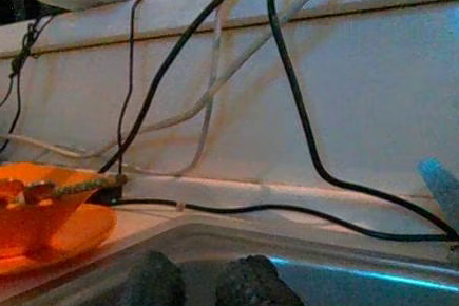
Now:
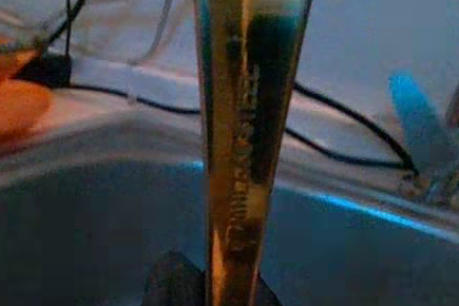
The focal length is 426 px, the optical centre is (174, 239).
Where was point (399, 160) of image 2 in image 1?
[443, 234]
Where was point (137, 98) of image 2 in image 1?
[185, 205]
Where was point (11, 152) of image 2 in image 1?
[90, 267]
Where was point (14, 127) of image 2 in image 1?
[90, 244]
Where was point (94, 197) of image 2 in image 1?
hidden
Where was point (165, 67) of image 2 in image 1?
[206, 175]
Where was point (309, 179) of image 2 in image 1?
[361, 261]
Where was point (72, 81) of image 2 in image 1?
[125, 198]
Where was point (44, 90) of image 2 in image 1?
[107, 209]
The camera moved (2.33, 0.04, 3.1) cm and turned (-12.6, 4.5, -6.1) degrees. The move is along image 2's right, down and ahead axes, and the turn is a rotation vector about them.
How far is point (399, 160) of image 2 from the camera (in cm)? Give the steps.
Same point in image 1: (443, 234)
Lens distortion: small
Without the rotation = (443, 234) rotated by (12.6, -4.5, 6.1) degrees = (407, 168)
Shift in x = 407 - 399 = 8 px, too small to triangulate
Depth by eye: about 33.2 cm
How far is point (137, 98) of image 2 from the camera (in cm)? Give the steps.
Same point in image 1: (185, 205)
Lens distortion: small
Without the rotation = (185, 205) rotated by (12.6, -4.5, 6.1) degrees = (160, 107)
Shift in x = 160 - 137 = 23 px
Pixels from centre = 160 - 174 = -14 px
Depth = (focal length * move right - pixels from centre * move ahead) / shift = (426 * 2.33 - (-14) * 3.1) / 23 = (992.58 - (-43.4)) / 23 = 1035.98 / 23 = 45.0 cm
